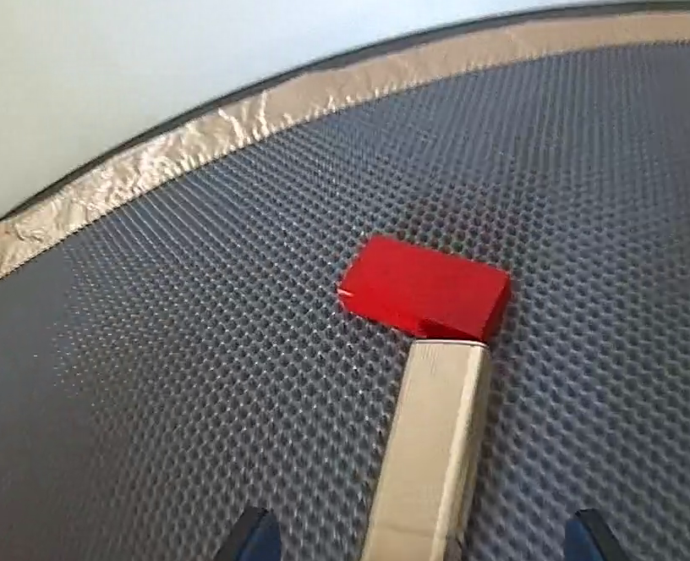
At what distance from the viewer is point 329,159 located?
25.4cm

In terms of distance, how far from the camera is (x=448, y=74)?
0.28 metres

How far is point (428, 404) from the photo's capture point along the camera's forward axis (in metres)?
0.14

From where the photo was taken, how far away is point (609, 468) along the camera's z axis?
0.13m

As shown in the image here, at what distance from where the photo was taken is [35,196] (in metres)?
0.37

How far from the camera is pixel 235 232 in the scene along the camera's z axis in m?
0.24

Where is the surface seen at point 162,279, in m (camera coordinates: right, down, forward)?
(-0.088, -0.003, 0.242)

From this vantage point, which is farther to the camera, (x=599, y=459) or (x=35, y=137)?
(x=35, y=137)

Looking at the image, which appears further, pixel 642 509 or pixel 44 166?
pixel 44 166

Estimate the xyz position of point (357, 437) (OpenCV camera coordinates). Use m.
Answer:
(0.003, 0.050, 0.159)

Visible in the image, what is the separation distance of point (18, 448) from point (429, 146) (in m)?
0.24

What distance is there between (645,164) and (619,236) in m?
0.05

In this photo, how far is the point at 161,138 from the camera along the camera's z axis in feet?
1.09

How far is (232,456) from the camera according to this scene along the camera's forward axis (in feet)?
0.56

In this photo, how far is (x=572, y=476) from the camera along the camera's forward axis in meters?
0.13

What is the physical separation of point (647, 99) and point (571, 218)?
0.10 meters

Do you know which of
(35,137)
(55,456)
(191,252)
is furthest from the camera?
(35,137)

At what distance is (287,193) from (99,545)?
175 mm

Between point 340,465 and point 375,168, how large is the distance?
0.14 meters

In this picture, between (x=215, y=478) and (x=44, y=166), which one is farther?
(x=44, y=166)

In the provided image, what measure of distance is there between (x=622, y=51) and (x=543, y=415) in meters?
0.23

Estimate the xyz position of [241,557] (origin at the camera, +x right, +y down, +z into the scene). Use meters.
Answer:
(-0.021, 0.050, 0.085)

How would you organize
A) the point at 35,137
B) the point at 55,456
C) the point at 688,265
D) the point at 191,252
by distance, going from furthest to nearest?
1. the point at 35,137
2. the point at 191,252
3. the point at 55,456
4. the point at 688,265
